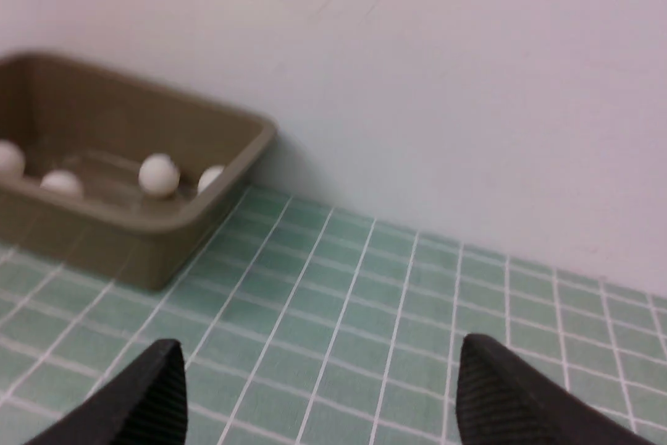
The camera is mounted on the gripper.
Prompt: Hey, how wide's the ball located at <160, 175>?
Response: 3.6 cm

